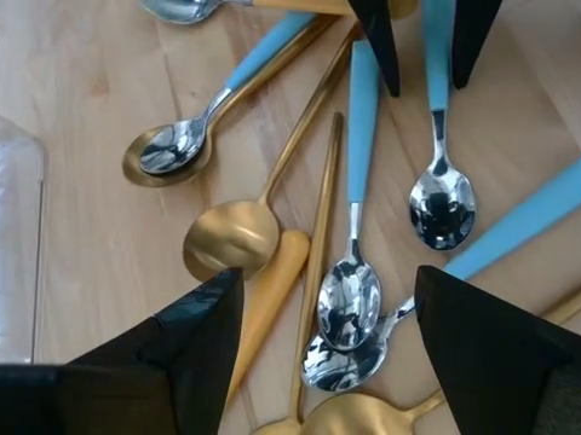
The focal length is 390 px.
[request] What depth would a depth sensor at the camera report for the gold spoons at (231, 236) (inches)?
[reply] The gold spoons at (231, 236) sits 7.7 inches from the camera.
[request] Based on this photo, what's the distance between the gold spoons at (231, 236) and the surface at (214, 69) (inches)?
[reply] The real-world distance between the gold spoons at (231, 236) and the surface at (214, 69) is approximately 4.6 inches.
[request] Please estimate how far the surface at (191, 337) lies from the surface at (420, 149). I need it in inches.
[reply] Straight-line distance, the surface at (191, 337) to the surface at (420, 149): 6.3 inches.
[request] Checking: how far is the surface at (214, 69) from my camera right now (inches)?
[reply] The surface at (214, 69) sits 9.8 inches from the camera.
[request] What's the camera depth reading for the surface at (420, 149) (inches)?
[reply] The camera sees the surface at (420, 149) at a depth of 7.6 inches.
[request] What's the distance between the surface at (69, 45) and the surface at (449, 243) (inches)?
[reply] A straight line from the surface at (69, 45) to the surface at (449, 243) would be 12.3 inches long.
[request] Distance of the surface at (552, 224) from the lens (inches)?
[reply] The camera is separated from the surface at (552, 224) by 6.5 inches.
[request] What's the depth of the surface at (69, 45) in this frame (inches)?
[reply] From the lens, the surface at (69, 45) is about 11.9 inches away.
